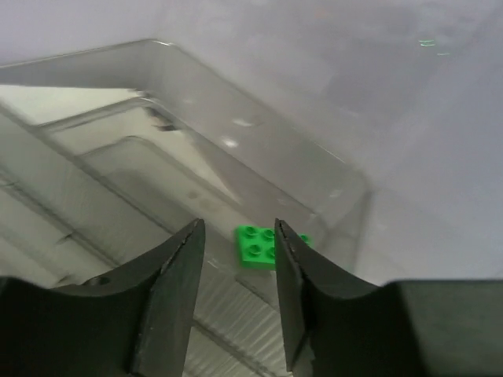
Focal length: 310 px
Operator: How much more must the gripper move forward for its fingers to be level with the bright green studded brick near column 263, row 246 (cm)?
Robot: 3.1 centimetres
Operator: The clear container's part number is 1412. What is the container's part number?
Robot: 1412
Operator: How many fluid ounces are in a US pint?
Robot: There are 16 US fluid ounces in a US pint.
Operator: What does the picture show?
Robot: A robot gripper's two dark fingers reach toward a small green studded brick at a clear, see-through container on a pale surface.
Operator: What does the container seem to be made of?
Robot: It seems to be made of clear plastic.
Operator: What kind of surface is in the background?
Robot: A pale grey, smooth surface
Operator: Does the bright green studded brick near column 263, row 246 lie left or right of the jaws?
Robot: right
